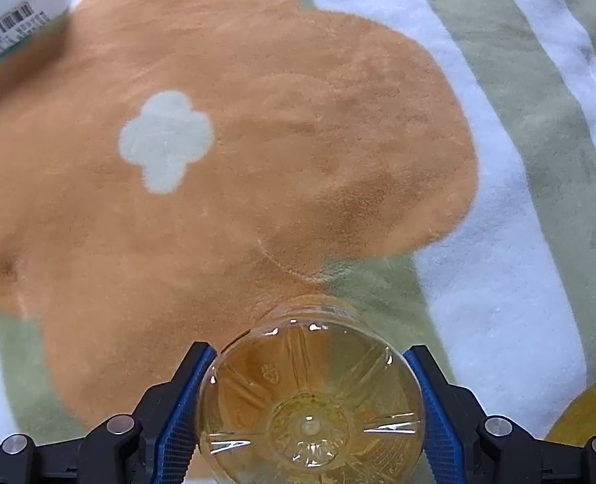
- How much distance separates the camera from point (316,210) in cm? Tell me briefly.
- The distance from the camera to point (316,210) is 15.6 cm.
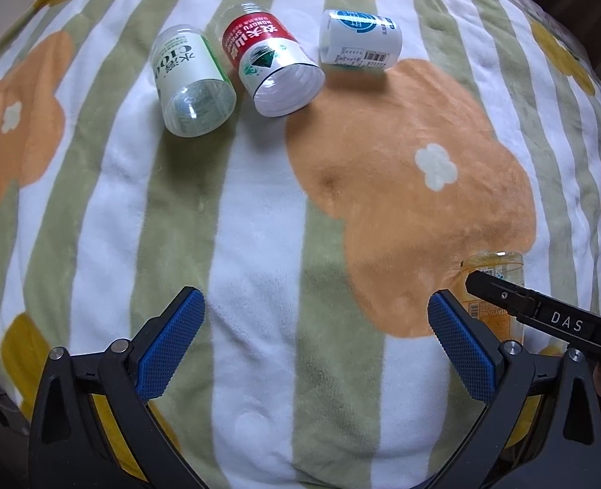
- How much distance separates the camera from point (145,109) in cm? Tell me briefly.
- The distance from the camera to point (145,109) is 21.3 cm.
